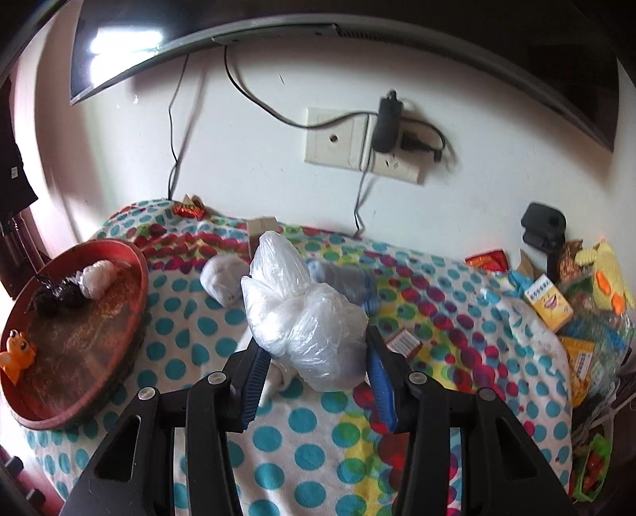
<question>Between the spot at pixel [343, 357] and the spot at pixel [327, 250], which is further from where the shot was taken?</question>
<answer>The spot at pixel [327, 250]</answer>
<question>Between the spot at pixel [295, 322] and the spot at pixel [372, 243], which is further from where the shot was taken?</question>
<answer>The spot at pixel [372, 243]</answer>
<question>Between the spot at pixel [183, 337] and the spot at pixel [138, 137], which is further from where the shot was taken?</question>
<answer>The spot at pixel [138, 137]</answer>
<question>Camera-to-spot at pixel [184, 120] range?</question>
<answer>33.2 cm</answer>
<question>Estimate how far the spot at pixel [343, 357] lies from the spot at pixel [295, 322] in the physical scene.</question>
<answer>2.6 cm</answer>
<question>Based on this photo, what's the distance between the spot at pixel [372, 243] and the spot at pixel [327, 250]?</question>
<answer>8.0 cm</answer>
